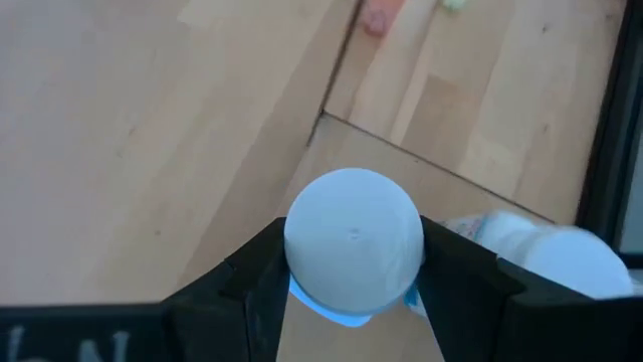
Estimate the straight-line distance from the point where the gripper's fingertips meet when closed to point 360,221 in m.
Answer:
0.020

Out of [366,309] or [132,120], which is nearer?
[366,309]

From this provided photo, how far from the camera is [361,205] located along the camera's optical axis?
0.092 metres

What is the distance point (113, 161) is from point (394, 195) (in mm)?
189

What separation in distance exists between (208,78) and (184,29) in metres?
0.044

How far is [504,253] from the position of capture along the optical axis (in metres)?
0.101

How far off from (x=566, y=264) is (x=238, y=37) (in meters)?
0.234

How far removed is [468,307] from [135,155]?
0.683ft

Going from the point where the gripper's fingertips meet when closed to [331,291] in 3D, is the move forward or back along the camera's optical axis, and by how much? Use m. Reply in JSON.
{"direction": "back", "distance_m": 0.023}

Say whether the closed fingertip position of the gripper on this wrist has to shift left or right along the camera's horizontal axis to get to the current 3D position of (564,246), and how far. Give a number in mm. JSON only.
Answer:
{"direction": "right", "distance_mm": 63}

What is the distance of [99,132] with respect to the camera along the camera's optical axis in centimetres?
20.7

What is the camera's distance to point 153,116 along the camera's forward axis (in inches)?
8.44

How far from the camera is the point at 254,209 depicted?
8.20 inches

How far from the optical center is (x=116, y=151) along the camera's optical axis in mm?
205

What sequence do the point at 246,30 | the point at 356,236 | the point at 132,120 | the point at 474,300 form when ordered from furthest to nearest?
the point at 246,30
the point at 132,120
the point at 356,236
the point at 474,300

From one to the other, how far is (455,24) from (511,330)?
0.893ft

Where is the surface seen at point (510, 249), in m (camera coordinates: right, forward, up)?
(0.060, 0.100, -0.022)

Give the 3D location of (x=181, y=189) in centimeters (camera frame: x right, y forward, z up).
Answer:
(-8.8, 20.5, -0.6)

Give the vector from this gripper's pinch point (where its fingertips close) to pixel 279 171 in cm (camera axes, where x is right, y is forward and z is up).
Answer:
(-3.7, 10.8, 2.5)

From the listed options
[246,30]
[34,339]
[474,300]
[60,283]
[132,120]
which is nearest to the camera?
[34,339]

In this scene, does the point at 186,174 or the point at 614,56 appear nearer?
the point at 186,174

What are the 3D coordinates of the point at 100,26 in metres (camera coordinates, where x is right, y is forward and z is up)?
(-0.153, 0.225, 0.108)

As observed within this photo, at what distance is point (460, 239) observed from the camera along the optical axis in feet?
0.281

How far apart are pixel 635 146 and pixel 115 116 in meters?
0.371

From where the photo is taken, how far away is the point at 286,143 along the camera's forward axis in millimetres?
222

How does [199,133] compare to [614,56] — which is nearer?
[199,133]

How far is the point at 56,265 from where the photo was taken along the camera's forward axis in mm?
185
